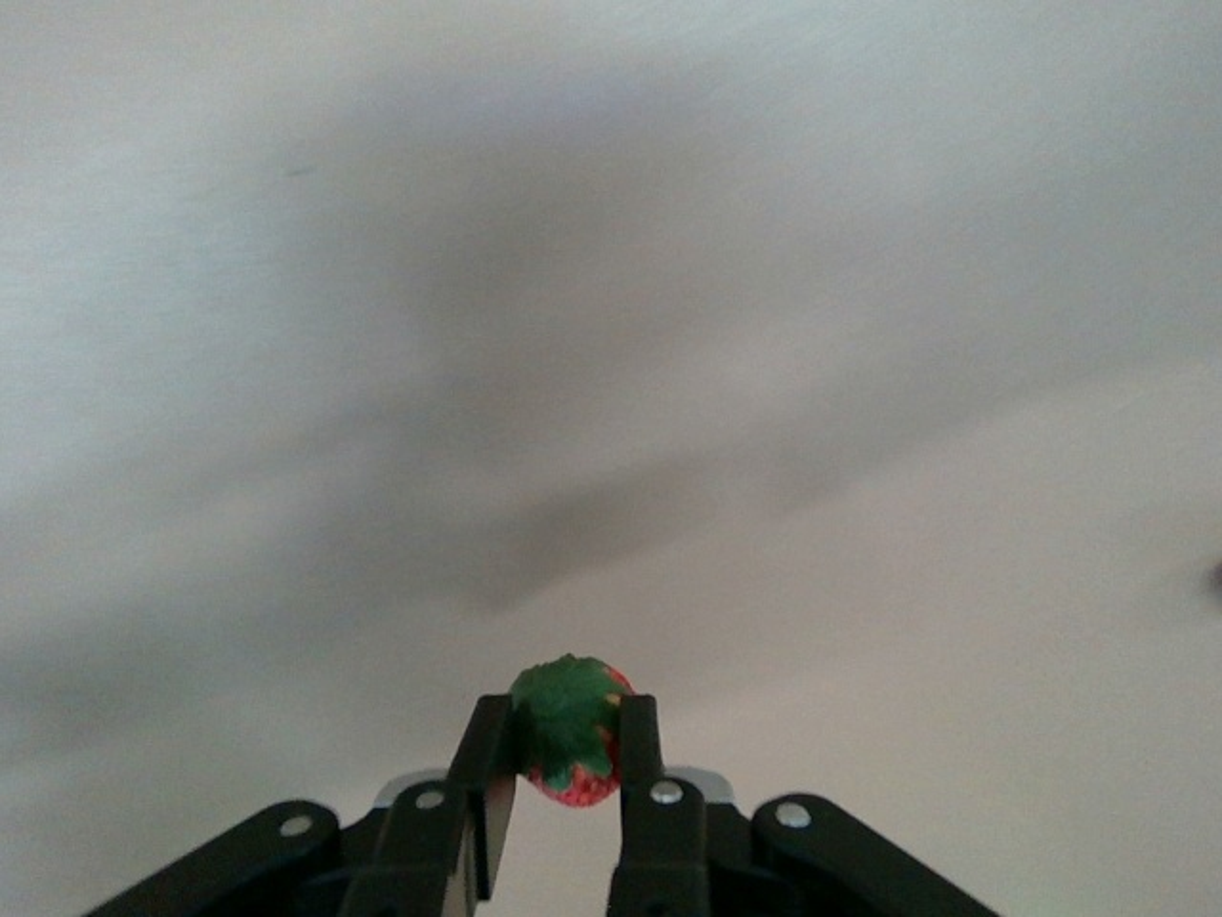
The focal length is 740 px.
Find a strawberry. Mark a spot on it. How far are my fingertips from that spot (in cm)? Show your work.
Where the fingertips would meet: pixel (567, 730), depth ≈ 16.4 cm
Strawberry: pixel (566, 698), depth ≈ 15.9 cm
Forward = object depth − fingertip depth = 15.9 − 16.4 = -0.5 cm
Right of the fingertips ≈ 0.0 cm
Down from the fingertips ≈ -0.9 cm
Total distance = √(forward² + right² + down²) = √((-0.5)² + 0.0² + (-0.9)²) = 1.0 cm
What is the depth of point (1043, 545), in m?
0.257
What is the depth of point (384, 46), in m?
0.188
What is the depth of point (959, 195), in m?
0.201
